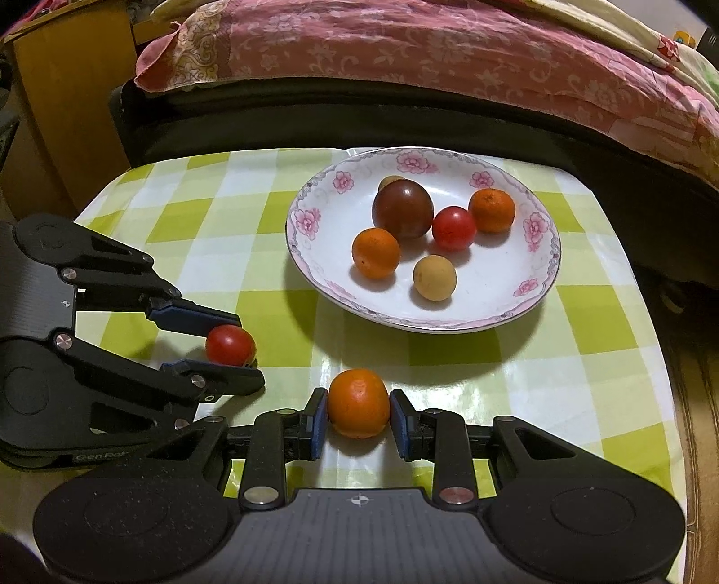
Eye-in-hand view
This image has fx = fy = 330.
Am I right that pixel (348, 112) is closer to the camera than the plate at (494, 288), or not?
no
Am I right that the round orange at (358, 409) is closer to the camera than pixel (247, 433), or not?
no
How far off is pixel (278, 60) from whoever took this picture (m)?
0.254
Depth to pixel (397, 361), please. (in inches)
7.2
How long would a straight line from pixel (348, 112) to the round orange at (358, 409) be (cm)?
28.5
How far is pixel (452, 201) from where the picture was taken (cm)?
25.0
